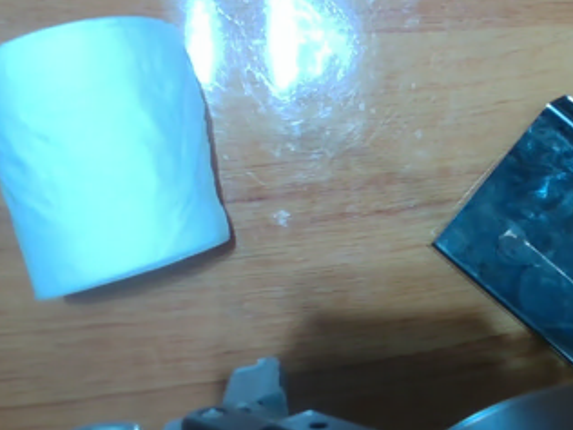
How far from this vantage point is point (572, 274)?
420mm

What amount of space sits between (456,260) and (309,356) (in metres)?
0.092

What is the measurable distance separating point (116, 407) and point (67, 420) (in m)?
0.027

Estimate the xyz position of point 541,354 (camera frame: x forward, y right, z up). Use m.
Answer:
(0.432, 0.133, -0.073)

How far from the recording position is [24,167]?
1.152ft

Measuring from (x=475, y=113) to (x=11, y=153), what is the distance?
229 millimetres

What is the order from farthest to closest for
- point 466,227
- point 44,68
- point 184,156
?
point 466,227
point 184,156
point 44,68

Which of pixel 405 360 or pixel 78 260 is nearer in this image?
pixel 78 260

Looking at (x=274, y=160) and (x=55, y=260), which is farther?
(x=274, y=160)

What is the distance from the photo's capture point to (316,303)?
0.432 metres

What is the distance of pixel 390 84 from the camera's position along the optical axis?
42.3 cm

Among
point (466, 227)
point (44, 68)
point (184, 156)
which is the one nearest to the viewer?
point (44, 68)

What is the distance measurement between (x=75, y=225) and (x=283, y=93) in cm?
13.4

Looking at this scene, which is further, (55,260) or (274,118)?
(274,118)

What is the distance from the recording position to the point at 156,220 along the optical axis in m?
0.352

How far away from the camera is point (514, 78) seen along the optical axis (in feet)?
1.386

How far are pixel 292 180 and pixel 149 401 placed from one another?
0.138 m

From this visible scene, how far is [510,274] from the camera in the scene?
16.64 inches

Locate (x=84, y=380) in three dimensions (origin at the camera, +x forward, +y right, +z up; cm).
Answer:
(43.6, -10.6, -8.6)

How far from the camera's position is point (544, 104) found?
0.423m

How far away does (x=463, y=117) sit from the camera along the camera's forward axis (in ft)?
1.391

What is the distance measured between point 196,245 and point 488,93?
175 millimetres

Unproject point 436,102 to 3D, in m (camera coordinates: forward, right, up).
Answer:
(0.424, 0.078, 0.058)
